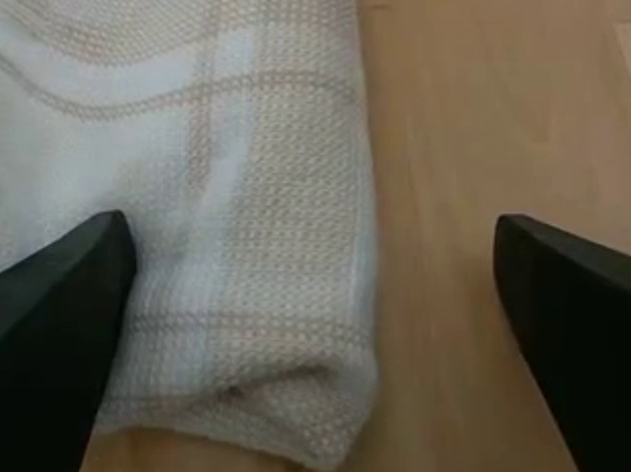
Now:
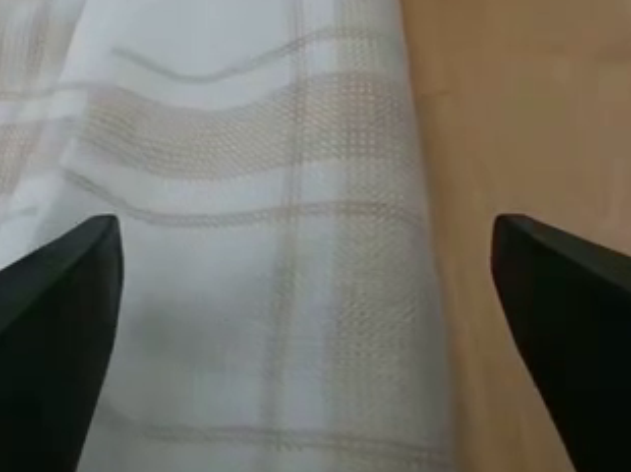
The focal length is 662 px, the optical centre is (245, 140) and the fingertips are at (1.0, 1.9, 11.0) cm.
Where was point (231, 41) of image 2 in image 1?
out of view
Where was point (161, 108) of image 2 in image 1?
out of view
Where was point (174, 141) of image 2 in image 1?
[90, 19]
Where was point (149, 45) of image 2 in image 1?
out of view
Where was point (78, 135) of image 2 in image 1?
out of view
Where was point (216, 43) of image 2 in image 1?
out of view
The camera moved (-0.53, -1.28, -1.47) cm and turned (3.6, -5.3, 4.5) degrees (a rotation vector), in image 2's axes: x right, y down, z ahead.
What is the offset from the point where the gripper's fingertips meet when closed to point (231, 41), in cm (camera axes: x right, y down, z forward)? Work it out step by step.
In image 1: out of view, so can't triangulate
Estimated depth ~ 15.7 cm
Right of the camera = (x - centre x) * depth / focal length = (231 - 245) * 15.7 / 662 = -0.3 cm
Down from the camera = (y - centre y) * depth / focal length = (41 - 140) * 15.7 / 662 = -2.3 cm
Offset = (right, down, depth) - fingertips = (-0.3, -2.3, 15.7) - (1.0, 1.9, 11.0) = (-1.3, -4.2, 4.7) cm
Between the fingers? no
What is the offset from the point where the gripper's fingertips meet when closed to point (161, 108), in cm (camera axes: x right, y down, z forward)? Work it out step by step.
In image 1: out of view, so can't triangulate
Estimated depth ~ 15.2 cm
Right of the camera = (x - centre x) * depth / focal length = (161 - 245) * 15.2 / 662 = -1.9 cm
Down from the camera = (y - centre y) * depth / focal length = (108 - 140) * 15.2 / 662 = -0.7 cm
Offset = (right, down, depth) - fingertips = (-1.9, -0.7, 15.2) - (1.0, 1.9, 11.0) = (-2.9, -2.6, 4.2) cm
Between the fingers? no
